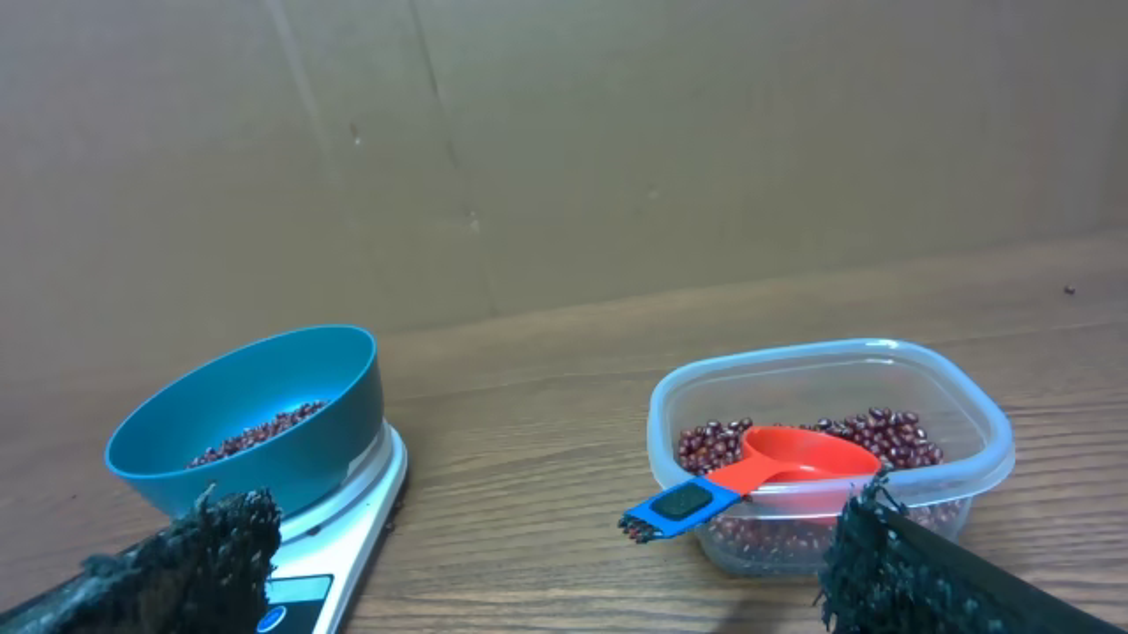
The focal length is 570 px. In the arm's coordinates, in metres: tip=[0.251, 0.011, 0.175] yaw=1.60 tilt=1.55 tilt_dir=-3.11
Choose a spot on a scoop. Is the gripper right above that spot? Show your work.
Scoop: at (788, 455)
Going straight down, the gripper lands: below the image
Gap right in the image ≈ 0.089 m
Gap up in the image ≈ 0.154 m
Image right, in the arm's axes = (cos(yaw), sin(yaw)) = (cos(1.60), sin(1.60)) = (-0.029, 1.000)
Image up, in the arm's axes = (-sin(yaw), cos(yaw)) = (-1.000, -0.029)
Move = gap right × image right + gap up × image up = 0.089 × (-0.029, 1.000) + 0.154 × (-1.000, -0.029) = (-0.157, 0.085) m
New position = tip + move = (0.251, 0.011) + (-0.157, 0.085) = (0.094, 0.096) m
Length of the move = √((-0.157)² + 0.085²) = 0.179 m
Lined up (within 0.02 m)? 0.179 ≥ 0.02, so no
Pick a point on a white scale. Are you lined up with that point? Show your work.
White scale: at (330, 536)
Going straight down, the gripper lands: below the image
Gap right in the image ≈ -0.177 m
Gap up in the image ≈ 0.183 m
Image right, in the arm's axes = (cos(yaw), sin(yaw)) = (cos(1.60), sin(1.60)) = (-0.029, 1.000)
Image up, in the arm's axes = (-sin(yaw), cos(yaw)) = (-1.000, -0.029)
Move = gap right × image right + gap up × image up = -0.177 × (-0.029, 1.000) + 0.183 × (-1.000, -0.029) = (-0.178, -0.182) m
New position = tip + move = (0.251, 0.011) + (-0.178, -0.182) = (0.073, -0.171) m
Length of the move = √((-0.178)² + (-0.182)²) = 0.255 m
Lined up (within 0.02 m)? 0.255 ≥ 0.02, so no
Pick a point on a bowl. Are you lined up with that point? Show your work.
Bowl: at (311, 363)
Going straight down, the gripper lands: below the image
Gap right in the image ≈ -0.222 m
Gap up in the image ≈ 0.313 m
Image right, in the arm's axes = (cos(yaw), sin(yaw)) = (cos(1.60), sin(1.60)) = (-0.029, 1.000)
Image up, in the arm's axes = (-sin(yaw), cos(yaw)) = (-1.000, -0.029)
Move = gap right × image right + gap up × image up = -0.222 × (-0.029, 1.000) + 0.313 × (-1.000, -0.029) = (-0.307, -0.231) m
New position = tip + move = (0.251, 0.011) + (-0.307, -0.231) = (-0.056, -0.220) m
Length of the move = √((-0.307)² + (-0.231)²) = 0.384 m
Lined up (within 0.02 m)? 0.384 ≥ 0.02, so no
